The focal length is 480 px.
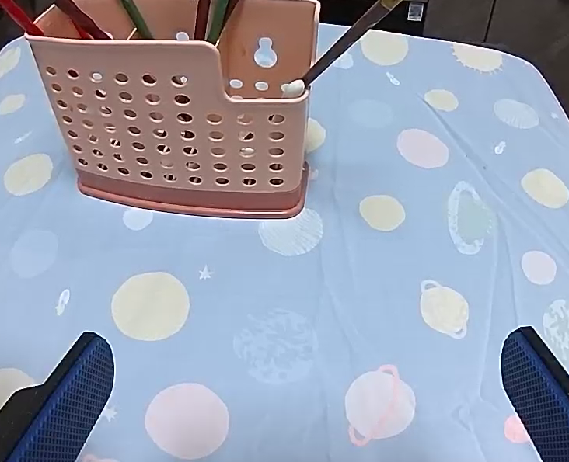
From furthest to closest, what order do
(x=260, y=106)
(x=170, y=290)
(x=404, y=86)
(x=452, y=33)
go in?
(x=452, y=33) > (x=404, y=86) > (x=170, y=290) > (x=260, y=106)

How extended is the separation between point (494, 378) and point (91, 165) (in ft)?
1.053

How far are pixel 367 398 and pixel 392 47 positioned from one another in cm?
36.9

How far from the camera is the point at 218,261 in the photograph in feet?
1.082

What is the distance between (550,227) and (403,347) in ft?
0.556

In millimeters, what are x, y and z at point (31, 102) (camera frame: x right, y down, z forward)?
(-268, -130, 445)

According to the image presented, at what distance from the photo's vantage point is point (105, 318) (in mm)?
300

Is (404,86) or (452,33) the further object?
(452,33)

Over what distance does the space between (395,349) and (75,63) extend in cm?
26.7

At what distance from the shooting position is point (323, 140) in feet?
1.325

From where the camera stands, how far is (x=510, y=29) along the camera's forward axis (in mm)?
738

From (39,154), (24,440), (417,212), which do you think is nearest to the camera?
(24,440)

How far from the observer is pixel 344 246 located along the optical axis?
336mm

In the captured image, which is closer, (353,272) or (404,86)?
(353,272)

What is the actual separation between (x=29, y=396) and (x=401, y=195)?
0.325 meters

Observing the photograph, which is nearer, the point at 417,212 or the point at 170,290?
the point at 170,290

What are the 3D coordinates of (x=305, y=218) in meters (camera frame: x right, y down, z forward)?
(0.016, -0.009, 0.352)

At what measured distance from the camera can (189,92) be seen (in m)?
0.272

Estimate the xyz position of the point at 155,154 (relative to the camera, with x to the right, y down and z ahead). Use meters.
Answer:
(-0.089, -0.052, 0.318)

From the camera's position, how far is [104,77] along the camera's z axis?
270mm

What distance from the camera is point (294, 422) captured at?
0.857ft

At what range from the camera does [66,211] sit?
35.5 cm

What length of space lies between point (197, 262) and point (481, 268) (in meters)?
0.200
